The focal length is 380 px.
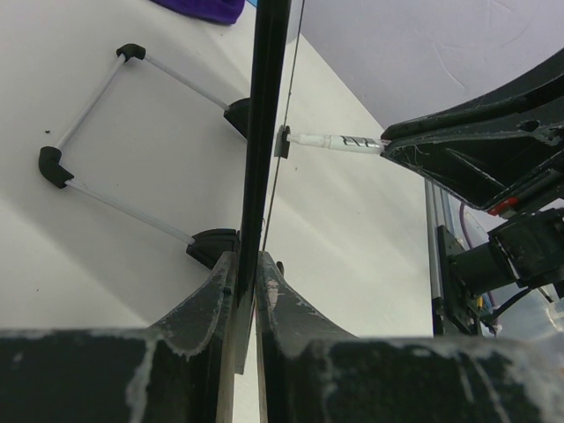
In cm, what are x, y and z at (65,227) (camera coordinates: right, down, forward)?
(-11.8, 0.9, 19.8)

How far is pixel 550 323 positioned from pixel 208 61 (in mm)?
910

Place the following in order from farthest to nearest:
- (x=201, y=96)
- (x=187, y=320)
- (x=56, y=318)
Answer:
(x=201, y=96)
(x=56, y=318)
(x=187, y=320)

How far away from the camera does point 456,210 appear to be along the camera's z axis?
755 mm

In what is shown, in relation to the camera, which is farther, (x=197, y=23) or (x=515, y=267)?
(x=515, y=267)

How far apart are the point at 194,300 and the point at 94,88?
0.755 ft

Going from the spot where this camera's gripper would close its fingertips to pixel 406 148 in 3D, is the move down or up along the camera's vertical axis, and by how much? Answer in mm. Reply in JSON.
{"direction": "up", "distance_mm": 61}

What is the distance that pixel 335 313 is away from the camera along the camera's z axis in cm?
33.6

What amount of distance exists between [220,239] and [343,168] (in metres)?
0.285

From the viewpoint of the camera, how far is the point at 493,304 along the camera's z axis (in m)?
0.606

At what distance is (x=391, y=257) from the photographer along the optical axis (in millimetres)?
472

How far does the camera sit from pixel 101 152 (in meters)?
0.240

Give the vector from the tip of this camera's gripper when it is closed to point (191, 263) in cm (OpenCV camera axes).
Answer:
(-4.6, 1.5, 10.0)

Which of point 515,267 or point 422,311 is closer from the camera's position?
point 422,311

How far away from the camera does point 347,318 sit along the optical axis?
0.345m

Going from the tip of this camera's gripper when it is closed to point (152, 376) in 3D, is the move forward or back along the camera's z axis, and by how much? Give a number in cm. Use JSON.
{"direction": "back", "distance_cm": 11.4}

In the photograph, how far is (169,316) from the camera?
0.280 feet

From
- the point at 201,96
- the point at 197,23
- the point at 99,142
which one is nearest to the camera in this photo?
the point at 99,142

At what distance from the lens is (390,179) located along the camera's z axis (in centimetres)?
60.9

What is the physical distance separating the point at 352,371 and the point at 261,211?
7.2 cm

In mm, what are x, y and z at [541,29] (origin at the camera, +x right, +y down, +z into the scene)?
(413, -291, 640)

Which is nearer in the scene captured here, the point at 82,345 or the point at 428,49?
the point at 82,345

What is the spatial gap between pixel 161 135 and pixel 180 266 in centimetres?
10.9

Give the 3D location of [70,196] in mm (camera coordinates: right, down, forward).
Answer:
(-122, -8, 209)

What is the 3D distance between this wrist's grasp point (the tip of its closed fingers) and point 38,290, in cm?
10.8

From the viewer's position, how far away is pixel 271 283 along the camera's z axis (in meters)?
0.107

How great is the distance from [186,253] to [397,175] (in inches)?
18.55
